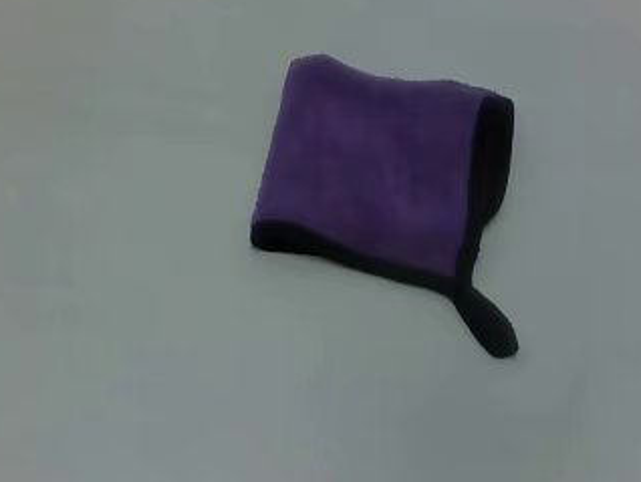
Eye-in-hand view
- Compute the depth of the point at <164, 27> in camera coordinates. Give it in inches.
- 26.4 inches
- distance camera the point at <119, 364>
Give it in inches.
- 21.5 inches
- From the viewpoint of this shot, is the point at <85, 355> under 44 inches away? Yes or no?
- yes
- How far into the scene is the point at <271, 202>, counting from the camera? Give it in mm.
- 577 millimetres
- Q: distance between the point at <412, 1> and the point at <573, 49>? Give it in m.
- 0.092 metres
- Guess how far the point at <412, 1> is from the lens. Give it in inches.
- 27.2 inches
